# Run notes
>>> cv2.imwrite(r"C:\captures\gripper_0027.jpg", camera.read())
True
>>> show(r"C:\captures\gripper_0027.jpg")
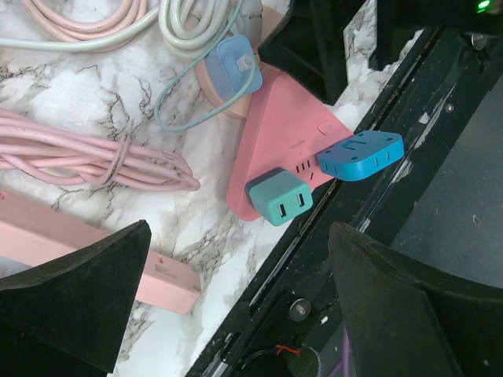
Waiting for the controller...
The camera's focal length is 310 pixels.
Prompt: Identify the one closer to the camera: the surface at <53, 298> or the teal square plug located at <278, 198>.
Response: The surface at <53, 298>

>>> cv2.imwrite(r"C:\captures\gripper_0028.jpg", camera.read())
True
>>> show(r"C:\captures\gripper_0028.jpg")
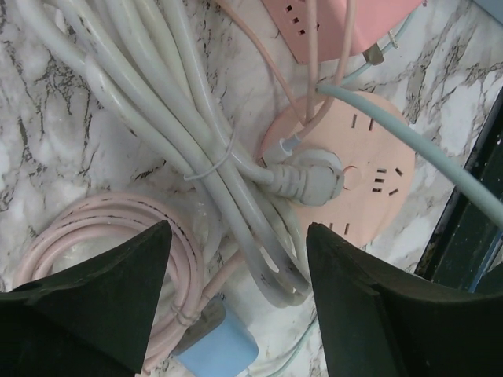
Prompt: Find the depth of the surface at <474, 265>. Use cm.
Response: ~30.3 cm

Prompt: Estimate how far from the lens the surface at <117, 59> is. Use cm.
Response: ~9.0 cm

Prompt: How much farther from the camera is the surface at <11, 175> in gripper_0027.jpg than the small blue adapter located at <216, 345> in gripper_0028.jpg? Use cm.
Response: 6.3 cm

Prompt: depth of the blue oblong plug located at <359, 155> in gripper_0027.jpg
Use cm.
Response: ~25.4 cm

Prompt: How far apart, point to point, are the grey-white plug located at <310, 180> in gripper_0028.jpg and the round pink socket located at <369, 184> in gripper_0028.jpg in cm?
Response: ~7.0 cm

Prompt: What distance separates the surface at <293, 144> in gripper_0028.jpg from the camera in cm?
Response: ~13.5 cm

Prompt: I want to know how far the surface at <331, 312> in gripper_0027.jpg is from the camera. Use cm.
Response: ~40.8 cm

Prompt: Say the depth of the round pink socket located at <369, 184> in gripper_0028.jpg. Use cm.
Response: ~19.2 cm

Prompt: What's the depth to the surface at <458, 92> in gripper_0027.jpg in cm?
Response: ~41.9 cm

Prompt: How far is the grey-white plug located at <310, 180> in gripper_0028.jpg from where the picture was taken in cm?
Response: ~14.0 cm

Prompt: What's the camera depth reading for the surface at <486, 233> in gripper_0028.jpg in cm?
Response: ~29.5 cm

